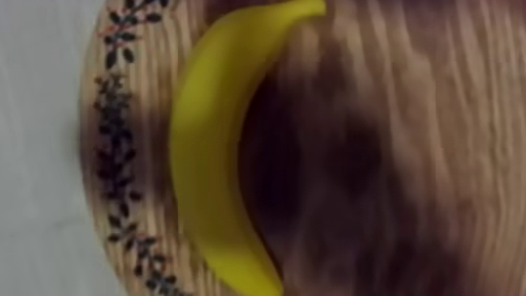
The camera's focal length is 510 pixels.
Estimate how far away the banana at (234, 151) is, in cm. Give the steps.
Actual span ≈ 12.9 cm
Edge pixels: (215, 277), (257, 5)
Span in pixels = sqrt((257 - 215)^2 + (277 - 5)^2) = 275 px
Distance = focal length * actual span / span in pixels = 510 * 12.9 / 275 = 23.9 cm
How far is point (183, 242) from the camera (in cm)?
27.3
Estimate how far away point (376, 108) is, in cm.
22.4
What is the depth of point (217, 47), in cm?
20.8
